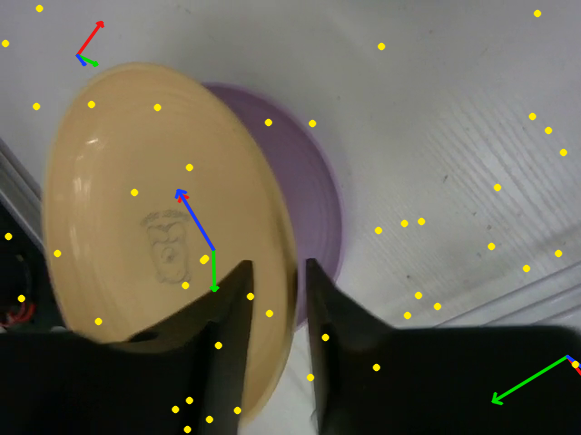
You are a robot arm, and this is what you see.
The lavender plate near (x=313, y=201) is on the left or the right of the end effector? right
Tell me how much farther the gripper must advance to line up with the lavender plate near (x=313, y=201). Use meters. about 0.090 m
